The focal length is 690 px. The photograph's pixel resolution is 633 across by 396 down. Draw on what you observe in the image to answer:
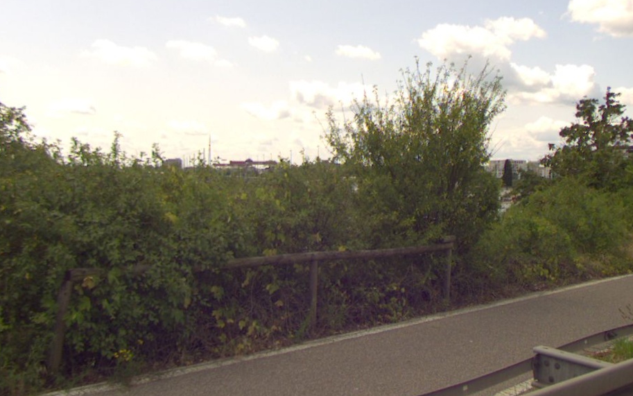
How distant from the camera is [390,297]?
25.0 ft

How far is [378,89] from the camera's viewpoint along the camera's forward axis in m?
8.02

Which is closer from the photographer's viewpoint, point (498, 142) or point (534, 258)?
point (498, 142)

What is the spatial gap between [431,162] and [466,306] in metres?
1.71

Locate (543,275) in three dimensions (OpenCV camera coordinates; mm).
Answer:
(3414, 1119, 10379)

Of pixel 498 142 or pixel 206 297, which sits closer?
pixel 206 297

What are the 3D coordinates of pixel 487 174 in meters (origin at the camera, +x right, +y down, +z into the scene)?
(2.20, -0.29, 8.90)

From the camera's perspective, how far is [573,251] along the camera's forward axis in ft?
38.4

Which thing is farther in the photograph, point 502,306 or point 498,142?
point 498,142

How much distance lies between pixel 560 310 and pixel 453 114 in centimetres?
261

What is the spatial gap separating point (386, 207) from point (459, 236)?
0.99 meters

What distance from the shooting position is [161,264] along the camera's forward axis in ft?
16.4

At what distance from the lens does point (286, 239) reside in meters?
6.65

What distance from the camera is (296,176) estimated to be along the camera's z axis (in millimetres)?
7083

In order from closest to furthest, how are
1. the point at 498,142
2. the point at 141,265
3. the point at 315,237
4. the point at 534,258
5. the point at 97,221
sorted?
the point at 97,221 < the point at 141,265 < the point at 315,237 < the point at 498,142 < the point at 534,258

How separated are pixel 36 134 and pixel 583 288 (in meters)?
7.73

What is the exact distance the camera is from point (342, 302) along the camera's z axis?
8576 millimetres

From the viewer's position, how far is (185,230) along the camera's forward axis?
5308 mm

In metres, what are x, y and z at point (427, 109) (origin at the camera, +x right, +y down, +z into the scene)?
(1.38, -1.05, 8.56)

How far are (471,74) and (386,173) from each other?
1.61 m

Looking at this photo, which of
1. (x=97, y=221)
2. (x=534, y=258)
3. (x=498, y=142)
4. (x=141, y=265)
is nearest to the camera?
(x=97, y=221)

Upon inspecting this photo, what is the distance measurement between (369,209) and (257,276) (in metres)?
1.84

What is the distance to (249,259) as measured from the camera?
18.9 ft
